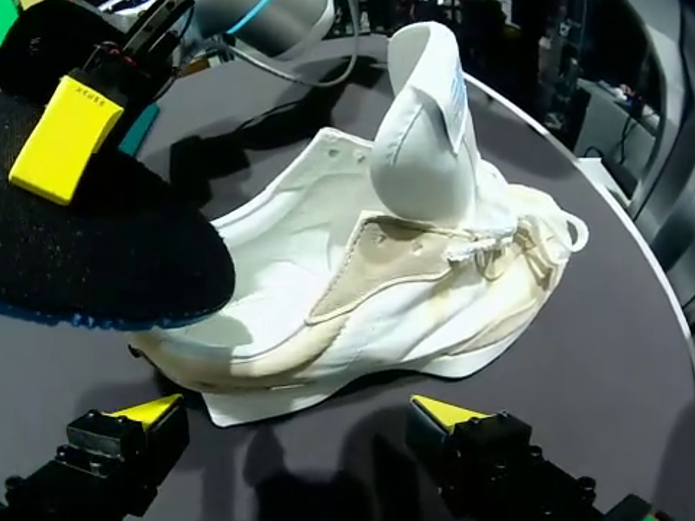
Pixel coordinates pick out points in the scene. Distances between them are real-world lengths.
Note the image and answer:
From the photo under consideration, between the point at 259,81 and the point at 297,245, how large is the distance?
521 mm

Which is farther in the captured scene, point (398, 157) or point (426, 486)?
point (426, 486)

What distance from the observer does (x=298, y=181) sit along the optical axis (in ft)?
0.457

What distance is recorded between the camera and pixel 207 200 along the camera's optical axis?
0.297 m

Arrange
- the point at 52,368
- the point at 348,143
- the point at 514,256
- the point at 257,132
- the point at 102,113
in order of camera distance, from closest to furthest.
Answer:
the point at 102,113 < the point at 348,143 < the point at 514,256 < the point at 52,368 < the point at 257,132

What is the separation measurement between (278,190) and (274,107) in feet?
1.175

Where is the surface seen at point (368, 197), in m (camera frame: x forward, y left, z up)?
(0.155, -0.011, 0.032)

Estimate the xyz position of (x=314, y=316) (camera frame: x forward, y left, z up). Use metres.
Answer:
(0.107, 0.011, -0.020)

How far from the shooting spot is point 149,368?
0.188 m

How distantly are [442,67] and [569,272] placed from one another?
233 millimetres

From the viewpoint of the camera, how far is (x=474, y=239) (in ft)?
0.398

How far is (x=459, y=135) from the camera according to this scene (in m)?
0.087

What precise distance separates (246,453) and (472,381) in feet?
0.493

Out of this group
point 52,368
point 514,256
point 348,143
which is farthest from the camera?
point 52,368

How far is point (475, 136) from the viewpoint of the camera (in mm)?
345

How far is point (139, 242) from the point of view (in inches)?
2.79

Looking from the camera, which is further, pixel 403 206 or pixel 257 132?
pixel 257 132

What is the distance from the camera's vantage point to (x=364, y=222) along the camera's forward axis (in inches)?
3.91

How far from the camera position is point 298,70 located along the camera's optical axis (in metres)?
0.545

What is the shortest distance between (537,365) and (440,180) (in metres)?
0.164

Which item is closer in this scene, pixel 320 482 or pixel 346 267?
pixel 346 267

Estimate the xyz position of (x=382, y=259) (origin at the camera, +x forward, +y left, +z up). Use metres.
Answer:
(0.106, -0.012, 0.000)

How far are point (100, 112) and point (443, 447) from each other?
14.8cm
